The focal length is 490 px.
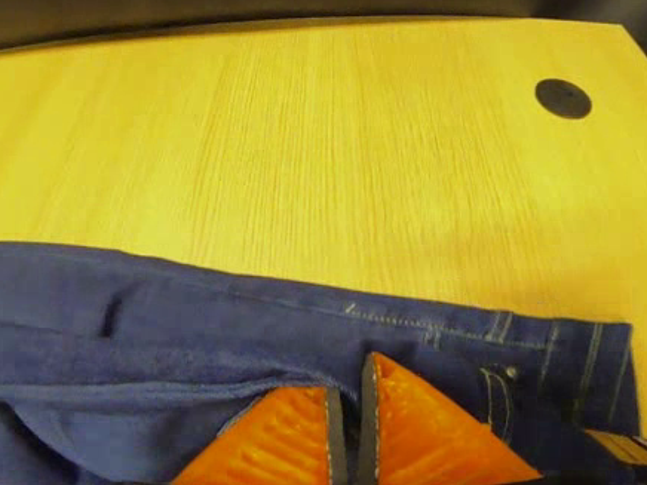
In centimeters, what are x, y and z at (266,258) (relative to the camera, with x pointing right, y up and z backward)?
(-4.0, -1.4, -33.4)

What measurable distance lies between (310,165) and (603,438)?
0.31m

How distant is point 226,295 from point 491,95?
322mm

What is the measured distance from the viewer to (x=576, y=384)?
24.7 cm

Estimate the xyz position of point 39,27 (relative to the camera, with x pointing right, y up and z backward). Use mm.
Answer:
(-324, 251, -411)

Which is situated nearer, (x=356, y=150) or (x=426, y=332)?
(x=426, y=332)

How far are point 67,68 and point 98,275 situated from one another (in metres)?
0.32

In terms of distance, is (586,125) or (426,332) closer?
(426,332)

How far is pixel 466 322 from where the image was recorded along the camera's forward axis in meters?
0.28

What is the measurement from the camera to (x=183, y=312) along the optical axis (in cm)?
28.6

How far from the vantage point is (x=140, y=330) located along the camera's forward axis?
275 mm

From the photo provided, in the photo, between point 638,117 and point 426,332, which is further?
point 638,117

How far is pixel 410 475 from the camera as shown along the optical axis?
0.303 feet

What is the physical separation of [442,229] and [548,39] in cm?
33.3

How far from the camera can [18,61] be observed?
18.48 inches

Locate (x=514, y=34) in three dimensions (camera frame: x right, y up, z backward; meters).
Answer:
(0.222, 0.266, -0.472)

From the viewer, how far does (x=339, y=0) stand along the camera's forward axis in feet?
1.45

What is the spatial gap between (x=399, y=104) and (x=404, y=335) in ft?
0.83

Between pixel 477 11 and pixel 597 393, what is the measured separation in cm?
46.8

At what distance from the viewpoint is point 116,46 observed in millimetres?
476

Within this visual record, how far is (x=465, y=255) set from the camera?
0.33 m
